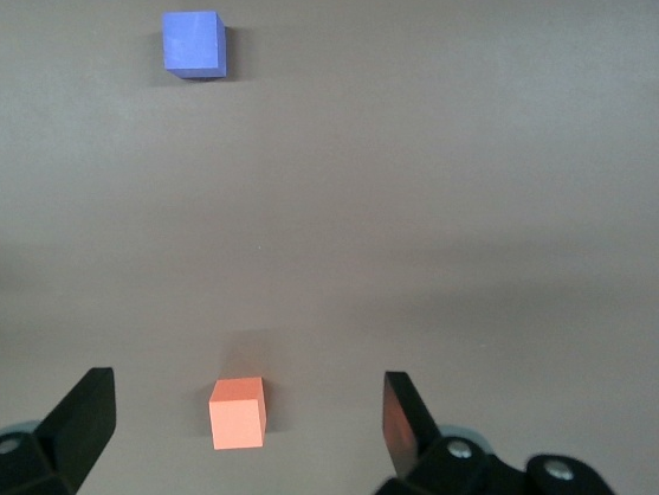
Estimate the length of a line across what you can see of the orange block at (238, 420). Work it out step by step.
True size ≈ 8.4 cm
Endpoints: (235, 377), (240, 447)
Size in the image = sqrt((240 - 235)^2 + (447 - 377)^2) = 70 px
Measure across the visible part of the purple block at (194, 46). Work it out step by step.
True size ≈ 7.2 cm
Endpoints: (193, 11), (195, 78)
Size in the image = sqrt((195 - 193)^2 + (78 - 11)^2) = 67 px
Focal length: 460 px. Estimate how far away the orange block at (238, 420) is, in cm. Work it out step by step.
Depth = focal length * true size / size in the image = 460 * 8.4 / 70 = 55.2 cm
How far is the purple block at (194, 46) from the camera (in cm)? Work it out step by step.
Depth = focal length * true size / size in the image = 460 * 7.2 / 67 = 49.4 cm
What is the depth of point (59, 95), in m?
0.566
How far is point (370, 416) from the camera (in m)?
0.611
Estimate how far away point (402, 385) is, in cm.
13.4
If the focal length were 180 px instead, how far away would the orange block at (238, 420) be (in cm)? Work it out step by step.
Depth = focal length * true size / size in the image = 180 * 8.4 / 70 = 21.6 cm
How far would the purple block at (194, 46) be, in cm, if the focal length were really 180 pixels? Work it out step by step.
Depth = focal length * true size / size in the image = 180 * 7.2 / 67 = 19.3 cm
